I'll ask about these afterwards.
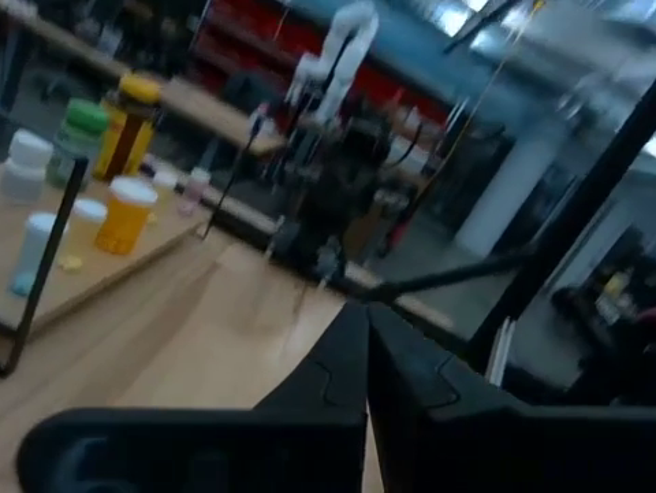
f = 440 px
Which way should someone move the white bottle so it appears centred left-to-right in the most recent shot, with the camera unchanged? Right.
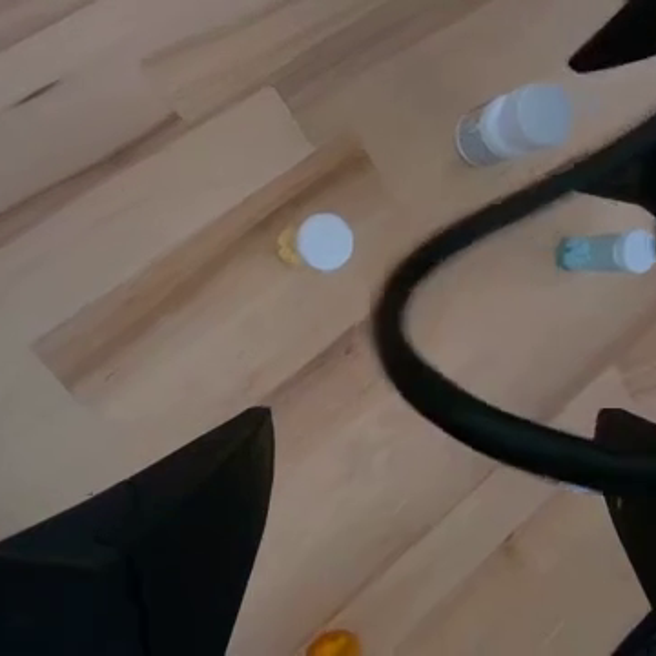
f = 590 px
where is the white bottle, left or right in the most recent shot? Right.
